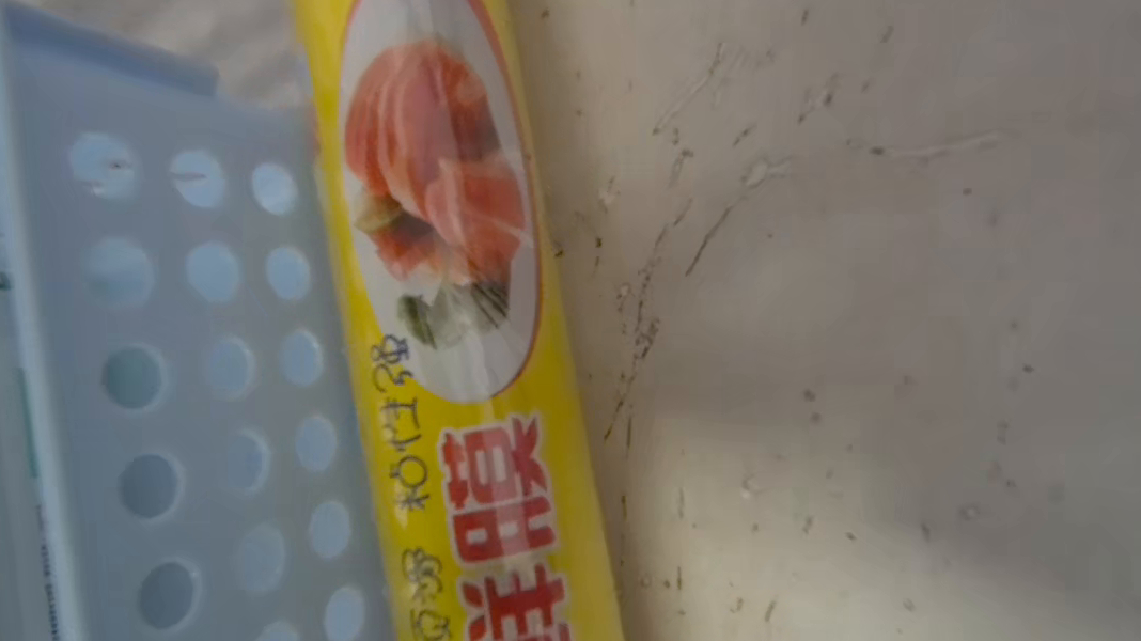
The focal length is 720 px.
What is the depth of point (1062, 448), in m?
0.11
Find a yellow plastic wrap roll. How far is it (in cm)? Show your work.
Location: (448, 285)
Endpoints: (349, 360), (564, 323)
Apparent size = sqrt((564 - 349)^2 + (360 - 323)^2) = 218 px
Physical size ≈ 3.7 cm
Depth = focal length * physical size / apparent size = 720 * 3.7 / 218 = 12.2 cm
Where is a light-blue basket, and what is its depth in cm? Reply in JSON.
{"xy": [34, 152], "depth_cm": 9.4}
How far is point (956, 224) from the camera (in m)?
0.11
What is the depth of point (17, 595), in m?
0.20
